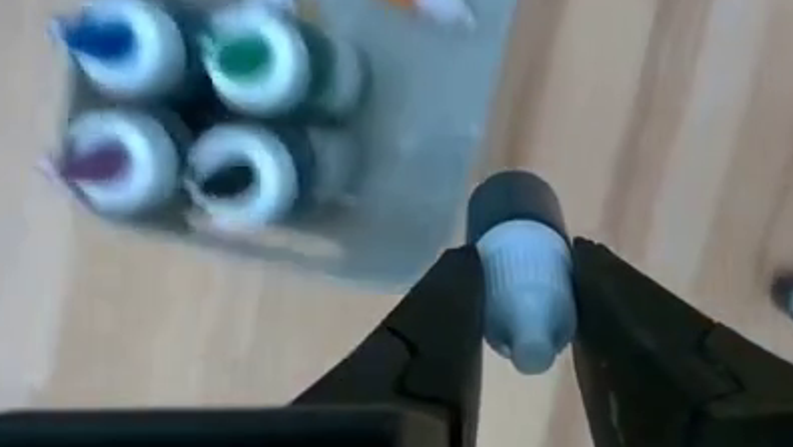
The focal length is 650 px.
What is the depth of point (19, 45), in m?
0.289
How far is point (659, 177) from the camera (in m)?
0.272
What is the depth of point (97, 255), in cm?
29.5
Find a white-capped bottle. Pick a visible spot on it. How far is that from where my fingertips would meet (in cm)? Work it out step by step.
Where the fingertips would meet: at (517, 263), depth ~ 11.0 cm
White-capped bottle: at (267, 173), depth ~ 18.5 cm
Forward = object depth - fingertip depth = 18.5 - 11.0 = 7.5 cm
Right of the fingertips ~ -6.4 cm
Down from the fingertips ~ -1.2 cm
Total distance = sqrt(forward**2 + right**2 + down**2) = sqrt(7.5**2 + (-6.4)**2 + (-1.2)**2) = 9.9 cm
